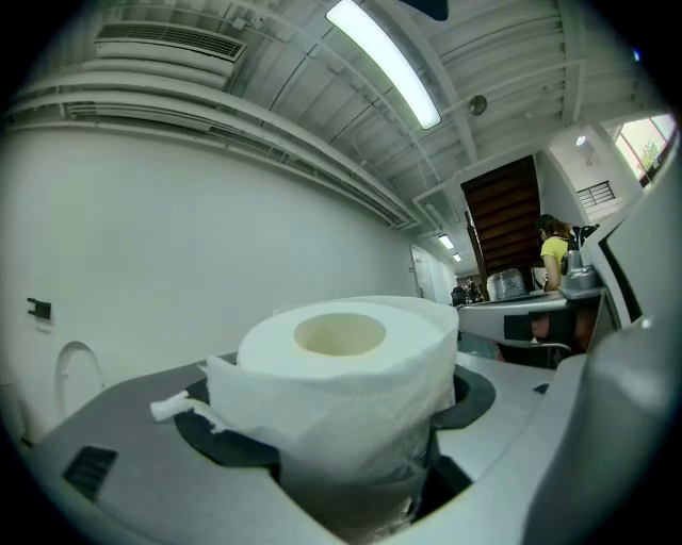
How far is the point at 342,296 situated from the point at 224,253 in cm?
121.8

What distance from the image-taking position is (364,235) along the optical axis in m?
2.371

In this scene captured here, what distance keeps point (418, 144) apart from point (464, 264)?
538.9cm

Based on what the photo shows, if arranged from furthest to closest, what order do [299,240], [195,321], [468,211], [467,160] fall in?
1. [468,211]
2. [467,160]
3. [299,240]
4. [195,321]

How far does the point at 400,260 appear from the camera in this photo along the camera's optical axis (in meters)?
2.981

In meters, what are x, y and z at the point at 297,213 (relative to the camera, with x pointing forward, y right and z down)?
(1.642, -0.466, -0.607)

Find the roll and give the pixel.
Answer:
(343, 375)

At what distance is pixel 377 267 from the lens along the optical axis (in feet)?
7.823

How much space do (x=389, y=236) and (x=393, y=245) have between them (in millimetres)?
182

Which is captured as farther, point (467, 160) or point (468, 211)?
point (468, 211)

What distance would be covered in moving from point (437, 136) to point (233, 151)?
2.502 metres

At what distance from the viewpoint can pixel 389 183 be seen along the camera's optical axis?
2.443 m

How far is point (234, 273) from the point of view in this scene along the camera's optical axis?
42.72 inches

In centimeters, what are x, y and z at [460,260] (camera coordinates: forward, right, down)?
(505.8, 435.3, -34.3)

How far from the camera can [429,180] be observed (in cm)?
233.9

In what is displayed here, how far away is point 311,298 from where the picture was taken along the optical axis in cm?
148.2

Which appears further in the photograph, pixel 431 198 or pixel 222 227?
pixel 431 198

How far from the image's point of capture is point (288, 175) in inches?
66.58
